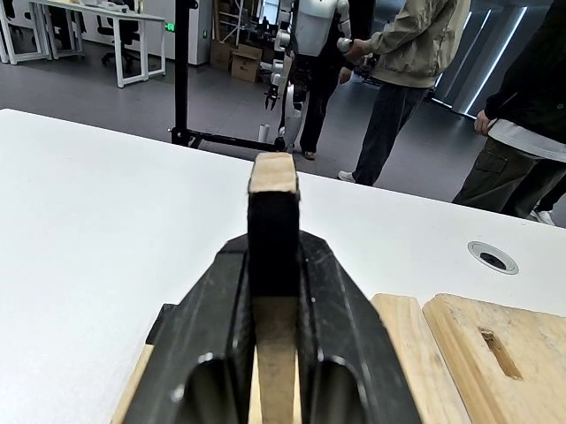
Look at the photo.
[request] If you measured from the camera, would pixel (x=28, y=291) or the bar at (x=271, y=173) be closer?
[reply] The bar at (x=271, y=173)
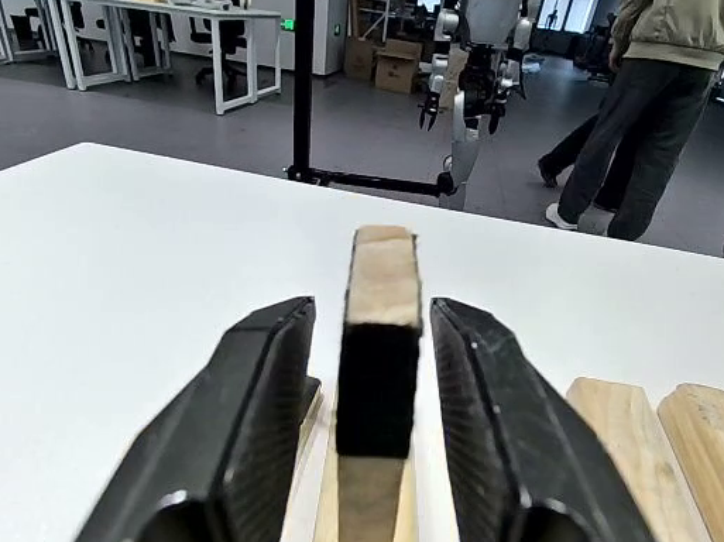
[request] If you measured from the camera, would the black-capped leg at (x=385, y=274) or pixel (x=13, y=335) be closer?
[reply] The black-capped leg at (x=385, y=274)
